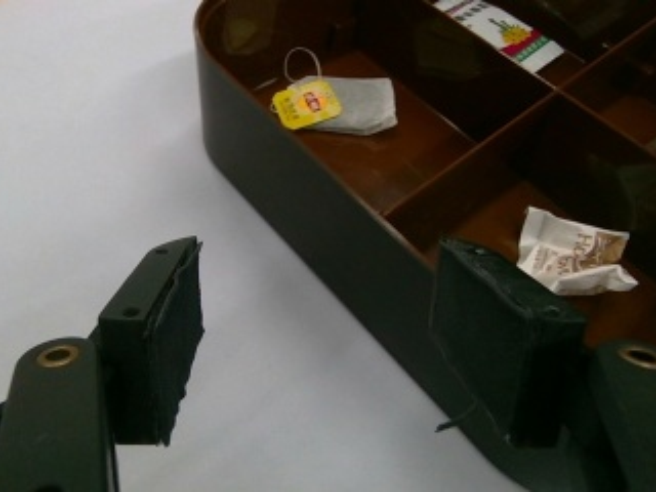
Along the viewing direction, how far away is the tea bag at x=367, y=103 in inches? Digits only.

9.3

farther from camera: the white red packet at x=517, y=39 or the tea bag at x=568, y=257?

white red packet

